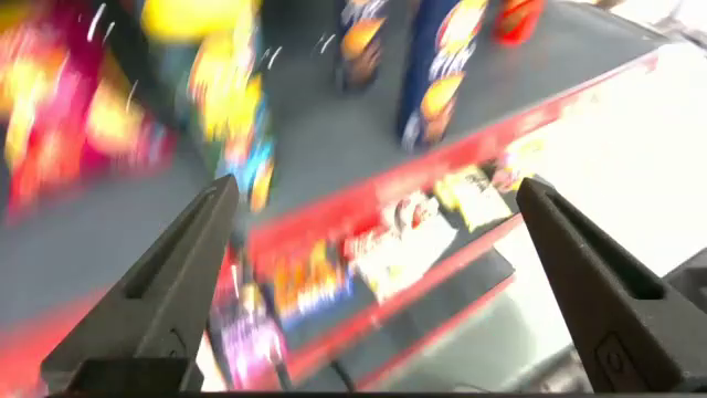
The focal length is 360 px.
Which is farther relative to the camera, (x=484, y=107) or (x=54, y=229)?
(x=484, y=107)

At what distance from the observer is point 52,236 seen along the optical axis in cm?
35.9

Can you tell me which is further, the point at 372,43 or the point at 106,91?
the point at 372,43

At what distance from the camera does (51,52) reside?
1.166 ft

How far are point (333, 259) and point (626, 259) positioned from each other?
71.6 cm

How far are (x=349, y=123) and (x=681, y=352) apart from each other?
0.447 meters

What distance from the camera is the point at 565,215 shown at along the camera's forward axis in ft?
0.343

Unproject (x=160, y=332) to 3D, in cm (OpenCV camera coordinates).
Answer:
(-4.0, 2.7, 7.5)

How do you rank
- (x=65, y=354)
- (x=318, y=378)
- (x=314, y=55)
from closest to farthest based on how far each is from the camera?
(x=65, y=354)
(x=314, y=55)
(x=318, y=378)

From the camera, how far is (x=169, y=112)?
48.3 centimetres

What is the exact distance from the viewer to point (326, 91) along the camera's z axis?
535 mm

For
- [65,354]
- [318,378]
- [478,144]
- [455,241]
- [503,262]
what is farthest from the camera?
[503,262]

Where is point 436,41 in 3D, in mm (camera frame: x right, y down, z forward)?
(82, -159, 347)

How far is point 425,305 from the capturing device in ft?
3.916

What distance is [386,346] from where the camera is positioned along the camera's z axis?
1.106 m

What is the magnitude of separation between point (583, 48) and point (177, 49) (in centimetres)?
71.7

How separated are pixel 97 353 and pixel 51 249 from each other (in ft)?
1.230

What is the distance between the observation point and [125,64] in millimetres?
510

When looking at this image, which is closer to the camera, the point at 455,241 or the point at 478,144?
the point at 478,144

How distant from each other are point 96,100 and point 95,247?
0.159 metres

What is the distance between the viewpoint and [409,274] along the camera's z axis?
793mm

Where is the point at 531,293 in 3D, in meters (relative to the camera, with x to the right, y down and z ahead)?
(0.695, 0.339, 1.384)

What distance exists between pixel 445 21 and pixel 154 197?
351 mm
